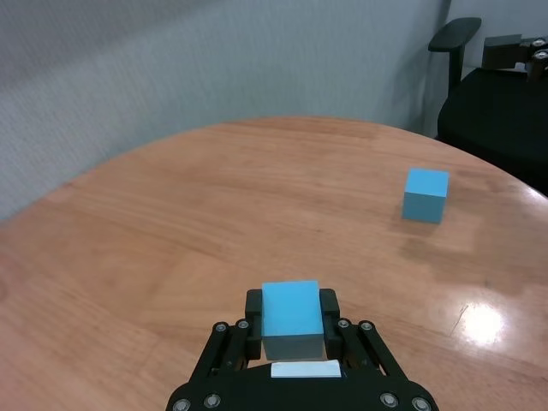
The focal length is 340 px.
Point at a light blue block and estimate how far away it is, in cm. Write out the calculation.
Pixel: (426, 186)
Endpoints: (422, 220), (429, 170)
Apparent span = √((429 − 422)² + (220 − 170)²) = 50 px
Real span ≈ 4.0 cm
Distance = focal length × real span ÷ apparent span = 340 × 4.0 ÷ 50 = 27.2 cm
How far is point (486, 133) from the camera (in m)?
0.84
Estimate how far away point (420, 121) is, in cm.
129.7
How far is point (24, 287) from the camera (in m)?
0.30
